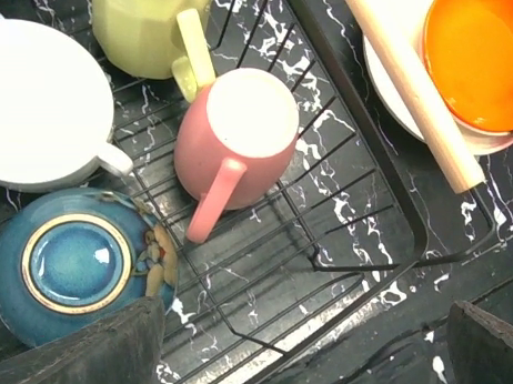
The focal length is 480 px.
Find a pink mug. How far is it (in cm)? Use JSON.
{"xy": [235, 140], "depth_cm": 28.8}
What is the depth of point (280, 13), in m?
0.451
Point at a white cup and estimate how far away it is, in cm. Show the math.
Location: (17, 96)
Edges: (3, 20), (37, 191)
Span in pixels = √((37 - 3)² + (191 - 20)²) = 174 px
Physical span ≈ 10.8 cm
Distance from the camera = focal length · physical span / span in pixels = 480 · 10.8 / 174 = 29.8 cm
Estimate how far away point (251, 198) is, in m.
0.348
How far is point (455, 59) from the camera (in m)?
0.461
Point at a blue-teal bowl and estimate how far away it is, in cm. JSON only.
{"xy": [86, 249], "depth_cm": 28.7}
